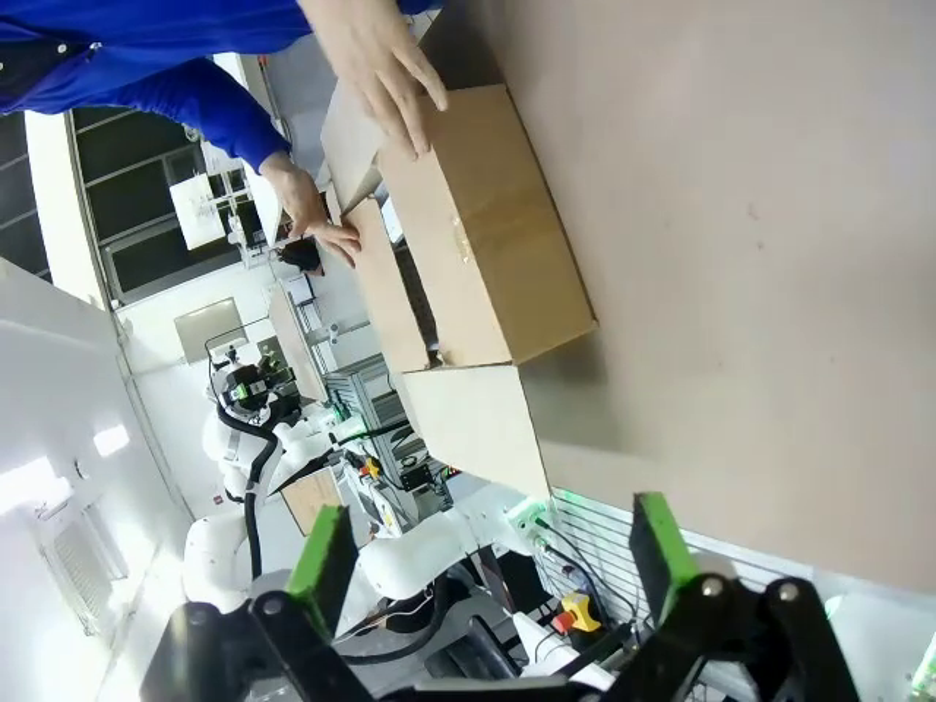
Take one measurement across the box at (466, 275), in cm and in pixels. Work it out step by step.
True span ≈ 32.4 cm
Edge pixels: (422, 157), (548, 491)
Apparent span = √((548 - 422)² + (491 - 157)²) = 357 px
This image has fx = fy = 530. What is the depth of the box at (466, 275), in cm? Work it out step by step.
Depth = focal length × true span / apparent span = 530 × 32.4 / 357 = 48.1 cm
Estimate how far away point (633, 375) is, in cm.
47.3
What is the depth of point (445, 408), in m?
0.651
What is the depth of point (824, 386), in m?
0.298
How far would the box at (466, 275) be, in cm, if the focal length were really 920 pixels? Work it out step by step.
Depth = focal length × true span / apparent span = 920 × 32.4 / 357 = 83.5 cm
